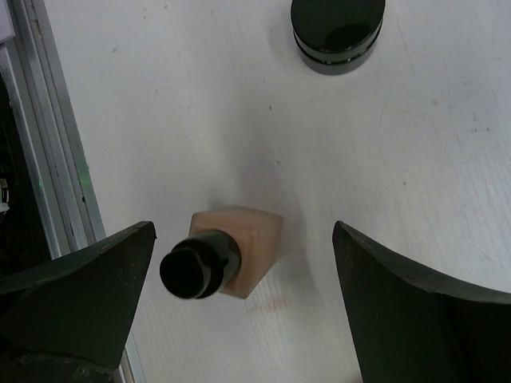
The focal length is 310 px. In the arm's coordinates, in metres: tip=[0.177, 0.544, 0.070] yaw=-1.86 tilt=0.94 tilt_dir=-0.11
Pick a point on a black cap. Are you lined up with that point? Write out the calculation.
Black cap: pixel (203, 262)
Going straight down, the gripper lands at: (242, 231)
Error right in the picture ≈ 0.000 m
Error up in the picture ≈ -0.006 m
Picture right, in the arm's axes = (cos(yaw), sin(yaw)) = (cos(-1.86), sin(-1.86)) = (-0.285, -0.958)
Picture up, in the arm's axes = (-sin(yaw), cos(yaw)) = (0.958, -0.285)
Move = error right × picture right + error up × picture up = 0.000 × (-0.285, -0.958) + (-0.006) × (0.958, -0.285) = (-0.006, 0.002) m
Target = tip + move = (0.177, 0.544) + (-0.006, 0.002) = (0.171, 0.546) m
Length of the move = √((-0.006)² + 0.002²) = 0.006 m
Lined up (within 0.02 m)? 0.006 < 0.02, so yes
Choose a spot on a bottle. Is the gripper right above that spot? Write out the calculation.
Bottle: pixel (227, 253)
Going straight down, the gripper lands at: (242, 231)
Error right in the picture ≈ 0.004 m
Error up in the picture ≈ -0.005 m
Picture right, in the arm's axes = (cos(yaw), sin(yaw)) = (cos(-1.86), sin(-1.86)) = (-0.285, -0.958)
Picture up, in the arm's axes = (-sin(yaw), cos(yaw)) = (0.958, -0.285)
Move = error right × picture right + error up × picture up = 0.004 × (-0.285, -0.958) + (-0.005) × (0.958, -0.285) = (-0.006, -0.002) m
Target = tip + move = (0.177, 0.544) + (-0.006, -0.002) = (0.171, 0.542) m
Length of the move = √((-0.006)² + (-0.002)²) = 0.006 m
Lined up (within 0.02 m)? 0.006 < 0.02, so yes
